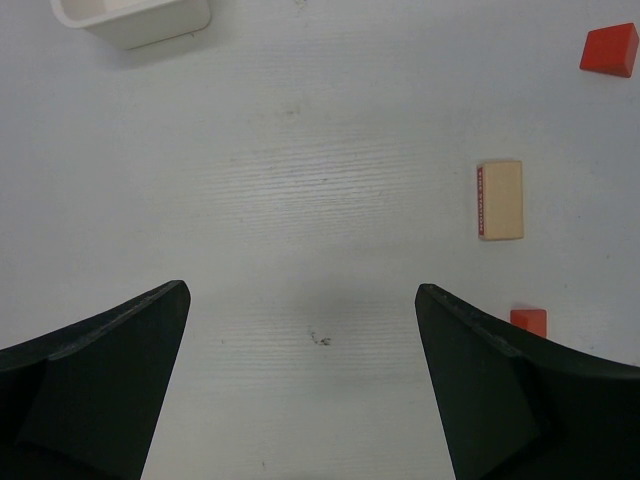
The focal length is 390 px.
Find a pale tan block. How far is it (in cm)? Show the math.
Location: (501, 209)
Edges: (499, 161), (501, 239)
Size in pixels = √((501 − 499)² + (239 − 161)²) = 78 px
Actual size ≈ 5.8 cm
Distance from the camera = focal length × actual size / size in pixels = 390 × 5.8 / 78 = 29.0 cm
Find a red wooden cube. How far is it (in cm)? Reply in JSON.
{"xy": [612, 45], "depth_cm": 28.4}
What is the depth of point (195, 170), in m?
0.317
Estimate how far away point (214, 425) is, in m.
0.325
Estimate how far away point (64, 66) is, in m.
0.319
